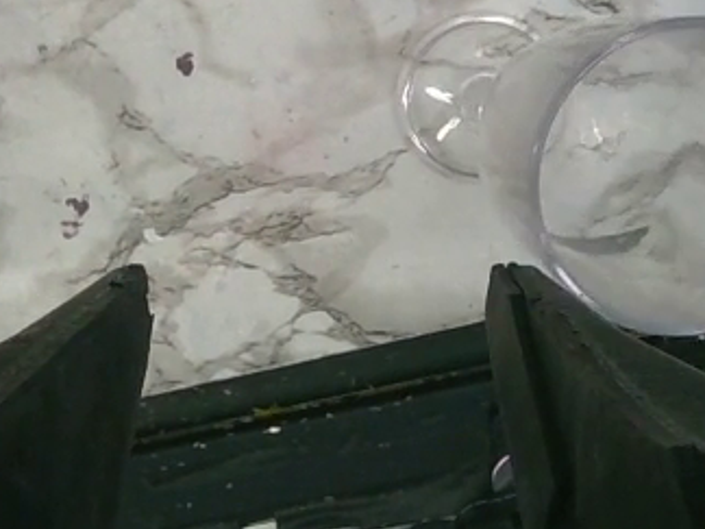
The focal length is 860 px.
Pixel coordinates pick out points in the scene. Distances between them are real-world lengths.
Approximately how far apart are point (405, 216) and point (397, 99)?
0.050 metres

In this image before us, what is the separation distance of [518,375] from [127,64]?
266 millimetres

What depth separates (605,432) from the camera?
0.297 feet

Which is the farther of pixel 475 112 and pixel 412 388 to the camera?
pixel 412 388

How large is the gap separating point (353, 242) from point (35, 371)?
0.889 ft

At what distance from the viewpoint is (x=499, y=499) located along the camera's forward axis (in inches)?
15.91

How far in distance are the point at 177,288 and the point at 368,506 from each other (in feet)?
0.444

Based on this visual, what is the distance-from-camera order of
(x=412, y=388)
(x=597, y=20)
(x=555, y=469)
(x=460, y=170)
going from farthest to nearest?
1. (x=412, y=388)
2. (x=460, y=170)
3. (x=597, y=20)
4. (x=555, y=469)

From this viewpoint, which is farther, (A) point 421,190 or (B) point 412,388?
(B) point 412,388

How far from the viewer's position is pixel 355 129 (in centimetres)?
35.4

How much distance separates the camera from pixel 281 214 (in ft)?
1.206

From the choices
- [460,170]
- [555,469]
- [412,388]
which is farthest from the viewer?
[412,388]

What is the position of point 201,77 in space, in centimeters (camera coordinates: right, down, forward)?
(-6.3, -7.8, 35.0)

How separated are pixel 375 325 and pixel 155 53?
150 millimetres

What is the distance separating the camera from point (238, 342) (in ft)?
1.273

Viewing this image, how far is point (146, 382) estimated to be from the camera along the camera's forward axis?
0.397m

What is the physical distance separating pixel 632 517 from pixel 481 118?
0.280 m

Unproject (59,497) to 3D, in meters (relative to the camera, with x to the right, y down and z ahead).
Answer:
(-0.037, 0.029, 0.110)

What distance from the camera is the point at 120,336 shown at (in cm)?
13.5

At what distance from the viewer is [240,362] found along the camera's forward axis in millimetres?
391

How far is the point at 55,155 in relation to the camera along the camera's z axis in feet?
1.198

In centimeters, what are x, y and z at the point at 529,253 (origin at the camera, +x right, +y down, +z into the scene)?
(7.6, -0.5, 36.8)
